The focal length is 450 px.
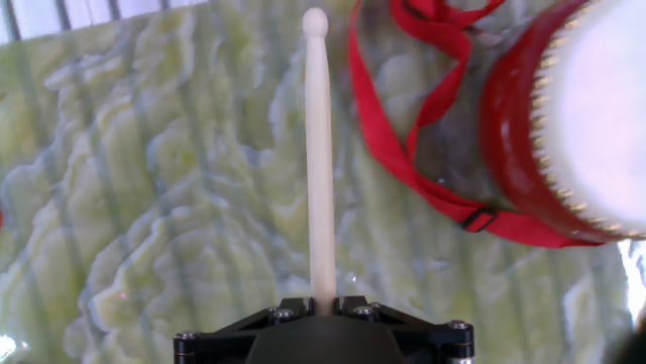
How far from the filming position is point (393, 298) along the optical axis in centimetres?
40.5

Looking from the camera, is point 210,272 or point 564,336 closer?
point 210,272

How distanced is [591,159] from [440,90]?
127 millimetres

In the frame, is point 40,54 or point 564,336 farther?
point 564,336

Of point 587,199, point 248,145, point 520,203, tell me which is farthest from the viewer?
point 248,145

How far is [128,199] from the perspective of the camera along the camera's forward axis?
0.381 metres

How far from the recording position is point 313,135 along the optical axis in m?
0.174

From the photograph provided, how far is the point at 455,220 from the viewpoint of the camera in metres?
0.403

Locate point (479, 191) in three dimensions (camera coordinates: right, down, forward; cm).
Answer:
(13.5, 0.3, 40.2)

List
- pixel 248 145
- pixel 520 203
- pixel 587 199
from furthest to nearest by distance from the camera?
pixel 248 145
pixel 520 203
pixel 587 199

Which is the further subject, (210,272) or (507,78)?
(210,272)

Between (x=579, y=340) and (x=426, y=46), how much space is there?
0.991 feet

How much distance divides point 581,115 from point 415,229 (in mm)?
163

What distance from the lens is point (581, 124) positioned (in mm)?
286

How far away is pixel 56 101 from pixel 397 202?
0.964ft

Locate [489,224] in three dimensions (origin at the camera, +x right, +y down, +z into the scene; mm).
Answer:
(141, 32, 398)

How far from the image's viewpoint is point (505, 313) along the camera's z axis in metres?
0.414

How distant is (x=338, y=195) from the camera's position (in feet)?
1.292

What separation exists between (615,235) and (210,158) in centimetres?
30.7

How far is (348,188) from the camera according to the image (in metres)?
0.394

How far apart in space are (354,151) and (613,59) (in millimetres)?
194

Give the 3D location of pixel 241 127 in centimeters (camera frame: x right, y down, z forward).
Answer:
(-7.2, -5.1, 38.3)

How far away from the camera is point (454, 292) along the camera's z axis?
40.9 cm
